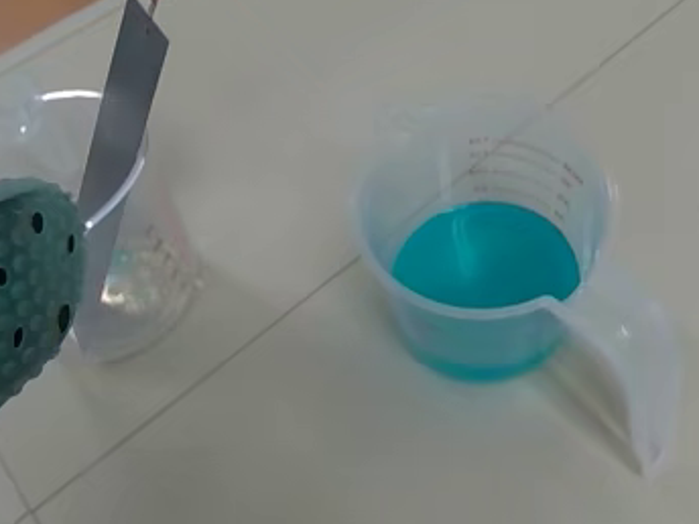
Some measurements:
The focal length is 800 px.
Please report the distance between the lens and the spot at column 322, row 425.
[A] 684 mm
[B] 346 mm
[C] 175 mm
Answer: B
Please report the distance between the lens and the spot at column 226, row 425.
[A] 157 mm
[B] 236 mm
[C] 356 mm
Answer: C
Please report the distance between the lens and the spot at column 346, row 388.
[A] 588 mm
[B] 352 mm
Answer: B
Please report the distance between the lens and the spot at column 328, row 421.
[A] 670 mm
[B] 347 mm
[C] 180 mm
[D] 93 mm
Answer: B
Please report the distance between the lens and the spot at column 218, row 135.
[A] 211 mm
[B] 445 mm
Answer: B
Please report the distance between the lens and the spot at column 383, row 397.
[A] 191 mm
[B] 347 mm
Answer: B
